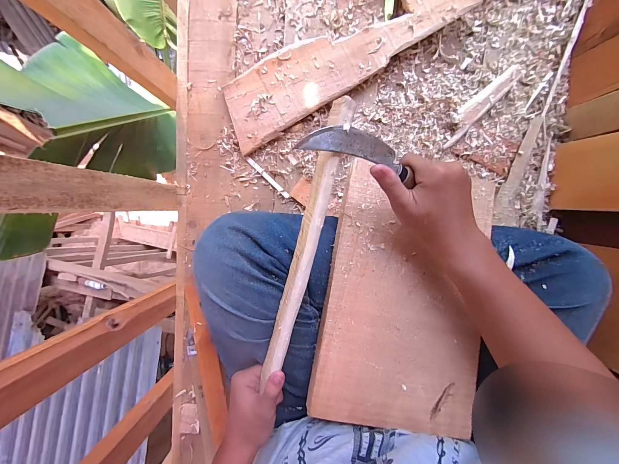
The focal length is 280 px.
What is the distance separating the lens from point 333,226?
1.247 ft

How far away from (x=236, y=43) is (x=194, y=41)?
0.075 metres

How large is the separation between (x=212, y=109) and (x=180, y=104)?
6.0 cm

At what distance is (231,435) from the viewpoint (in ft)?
1.099

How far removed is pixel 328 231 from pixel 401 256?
99 millimetres

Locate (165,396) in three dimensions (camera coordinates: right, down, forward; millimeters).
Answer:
(-293, 337, 563)

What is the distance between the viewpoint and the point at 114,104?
2.701 ft

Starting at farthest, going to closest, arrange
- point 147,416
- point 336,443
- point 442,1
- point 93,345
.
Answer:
1. point 147,416
2. point 442,1
3. point 93,345
4. point 336,443

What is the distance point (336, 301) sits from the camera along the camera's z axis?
337 millimetres

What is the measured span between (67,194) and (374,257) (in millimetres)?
357

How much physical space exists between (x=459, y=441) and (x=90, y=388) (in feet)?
6.028

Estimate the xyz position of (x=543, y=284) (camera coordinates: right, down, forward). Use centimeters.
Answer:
(29.0, 6.5, 34.2)

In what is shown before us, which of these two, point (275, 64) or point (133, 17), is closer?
point (275, 64)

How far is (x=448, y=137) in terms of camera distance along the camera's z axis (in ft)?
1.655

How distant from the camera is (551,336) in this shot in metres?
0.267

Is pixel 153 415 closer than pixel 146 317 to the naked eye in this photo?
No

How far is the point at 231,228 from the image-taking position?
315mm

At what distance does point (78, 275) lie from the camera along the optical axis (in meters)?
1.521

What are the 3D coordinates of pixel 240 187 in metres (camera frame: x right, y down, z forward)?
(-0.134, -0.086, 0.534)

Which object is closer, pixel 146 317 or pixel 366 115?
pixel 146 317

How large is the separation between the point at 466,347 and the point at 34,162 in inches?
20.40

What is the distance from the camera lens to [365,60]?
47.0 centimetres

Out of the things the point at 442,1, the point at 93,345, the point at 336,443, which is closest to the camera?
the point at 336,443
